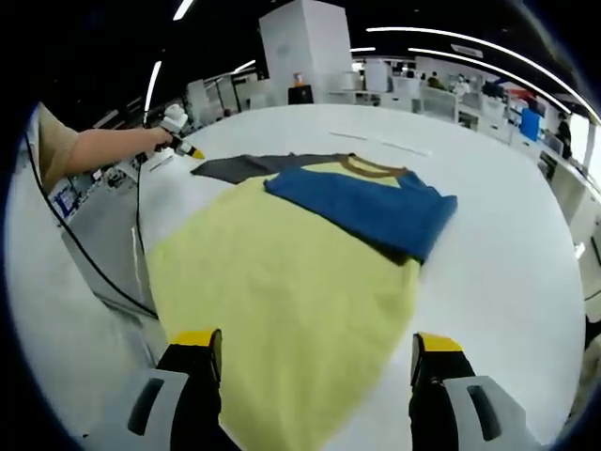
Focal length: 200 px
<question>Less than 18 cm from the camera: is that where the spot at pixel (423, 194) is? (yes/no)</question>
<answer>No.</answer>
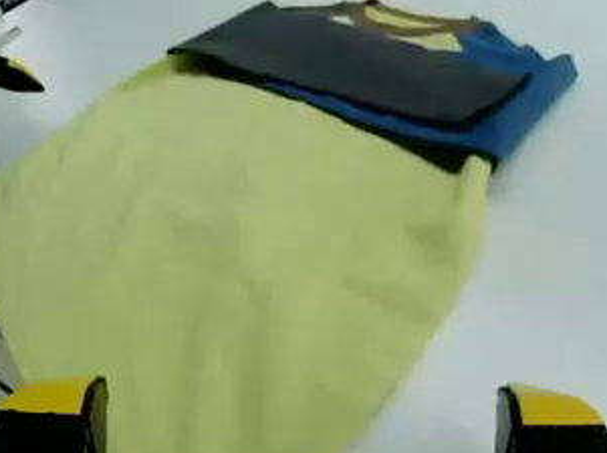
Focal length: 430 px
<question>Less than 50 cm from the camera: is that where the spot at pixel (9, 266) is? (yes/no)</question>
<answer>Yes.</answer>
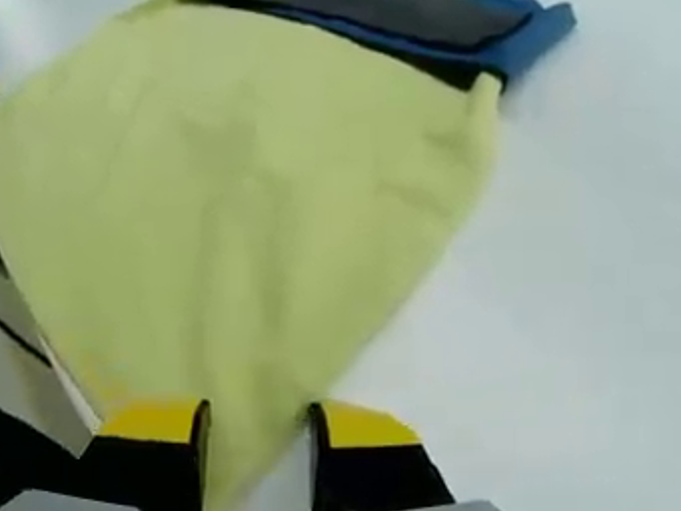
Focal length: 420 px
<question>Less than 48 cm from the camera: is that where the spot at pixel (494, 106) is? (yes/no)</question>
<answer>Yes.</answer>
